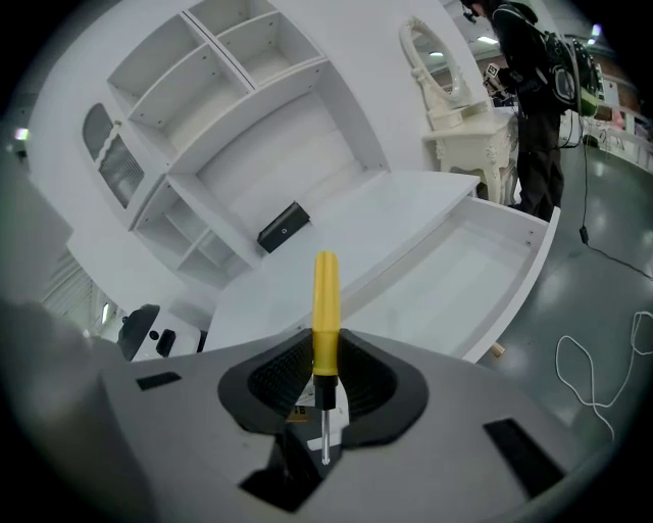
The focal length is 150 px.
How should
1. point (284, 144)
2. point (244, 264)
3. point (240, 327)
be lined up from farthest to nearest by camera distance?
1. point (244, 264)
2. point (284, 144)
3. point (240, 327)

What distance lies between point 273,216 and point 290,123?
44.4cm

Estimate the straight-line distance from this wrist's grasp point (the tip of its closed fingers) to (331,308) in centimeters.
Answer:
1.9

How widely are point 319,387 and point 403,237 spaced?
0.935 ft

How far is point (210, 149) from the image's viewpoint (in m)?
0.430

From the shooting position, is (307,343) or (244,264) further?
(244,264)

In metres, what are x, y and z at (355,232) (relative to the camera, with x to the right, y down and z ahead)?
(0.073, -0.068, 0.394)

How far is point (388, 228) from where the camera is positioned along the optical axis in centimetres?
33.3

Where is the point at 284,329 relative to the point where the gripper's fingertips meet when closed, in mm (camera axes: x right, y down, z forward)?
(-80, 89, 181)

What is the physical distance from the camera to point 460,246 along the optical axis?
31.8 centimetres

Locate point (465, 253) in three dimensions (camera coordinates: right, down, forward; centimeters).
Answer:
(33.4, -1.2, 29.9)

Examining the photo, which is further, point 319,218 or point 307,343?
point 319,218

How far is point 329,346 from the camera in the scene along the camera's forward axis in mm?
102

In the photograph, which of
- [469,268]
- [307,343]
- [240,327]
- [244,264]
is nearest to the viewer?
[307,343]

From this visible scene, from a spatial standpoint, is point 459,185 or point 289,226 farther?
point 289,226

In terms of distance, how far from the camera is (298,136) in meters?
0.589

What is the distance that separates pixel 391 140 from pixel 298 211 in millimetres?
645

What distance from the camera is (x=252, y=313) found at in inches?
15.60

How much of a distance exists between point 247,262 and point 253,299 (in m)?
0.178

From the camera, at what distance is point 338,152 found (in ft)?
2.206

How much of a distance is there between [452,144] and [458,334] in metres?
0.995

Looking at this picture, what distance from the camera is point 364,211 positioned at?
0.445 m

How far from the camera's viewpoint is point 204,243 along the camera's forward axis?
0.663 meters

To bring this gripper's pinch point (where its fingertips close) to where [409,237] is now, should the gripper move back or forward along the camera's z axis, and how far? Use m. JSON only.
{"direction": "forward", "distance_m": 0.171}

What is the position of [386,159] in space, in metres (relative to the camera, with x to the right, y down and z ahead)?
(0.237, -0.399, 0.539)

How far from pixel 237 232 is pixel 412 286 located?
2.160 feet

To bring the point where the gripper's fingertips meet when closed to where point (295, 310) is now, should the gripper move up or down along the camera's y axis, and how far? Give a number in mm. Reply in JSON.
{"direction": "down", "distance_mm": 55}
